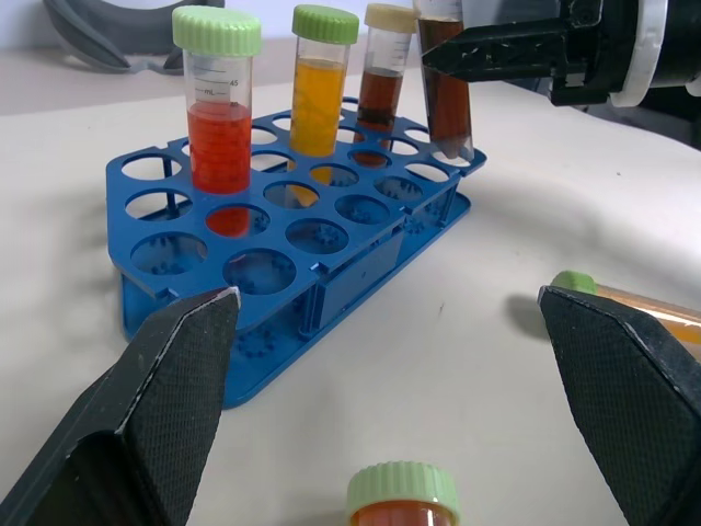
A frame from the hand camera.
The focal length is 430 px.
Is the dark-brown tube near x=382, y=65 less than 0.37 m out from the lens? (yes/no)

Yes.

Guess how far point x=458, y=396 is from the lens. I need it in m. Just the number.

0.188

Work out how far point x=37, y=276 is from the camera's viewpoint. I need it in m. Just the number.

0.204

